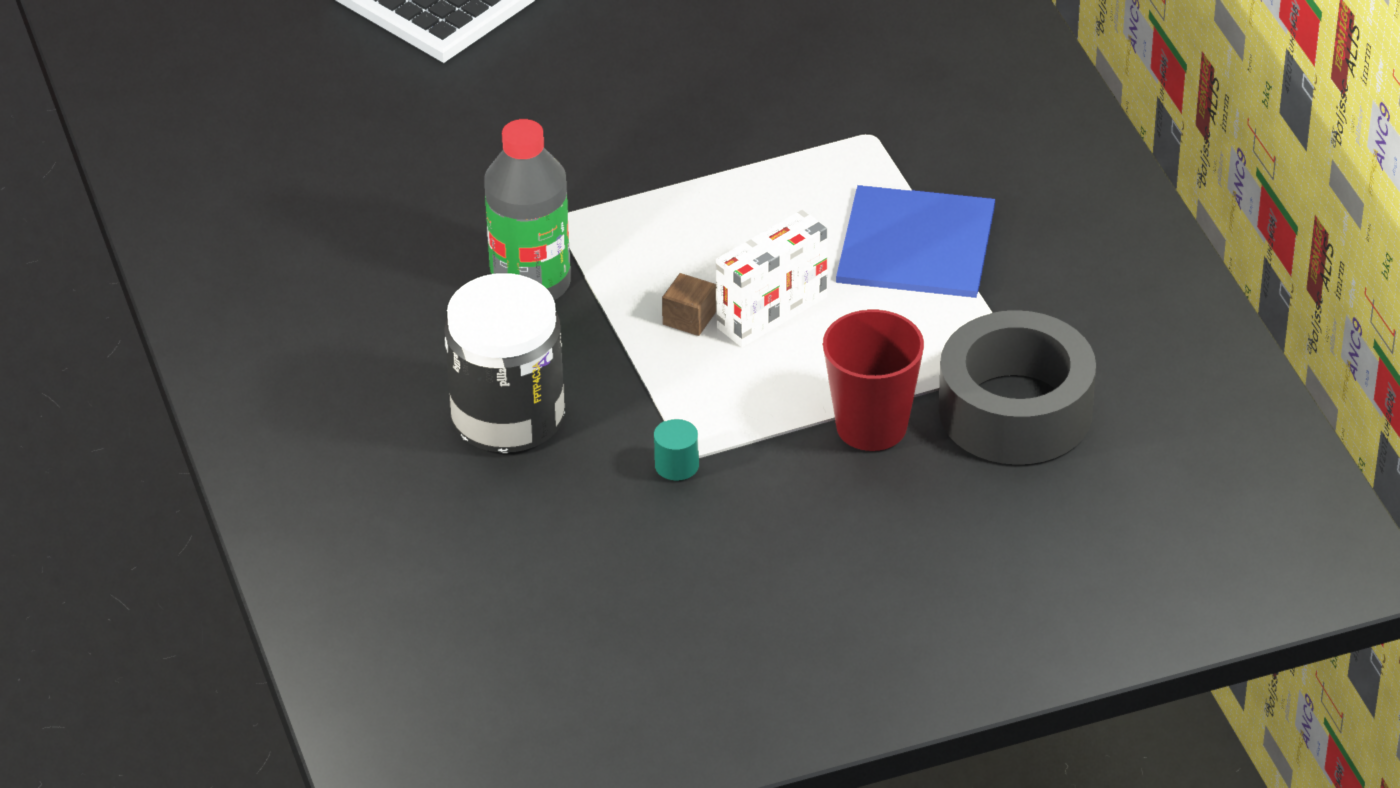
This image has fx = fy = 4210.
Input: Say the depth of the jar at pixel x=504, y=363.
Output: ~299cm.
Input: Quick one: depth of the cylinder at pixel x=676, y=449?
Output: ~301cm.
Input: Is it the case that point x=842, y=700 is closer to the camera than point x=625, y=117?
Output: Yep.
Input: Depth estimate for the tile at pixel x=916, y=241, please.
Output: ~321cm.
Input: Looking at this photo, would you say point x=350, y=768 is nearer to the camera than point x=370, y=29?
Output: Yep.
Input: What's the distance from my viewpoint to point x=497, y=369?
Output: ~299cm.
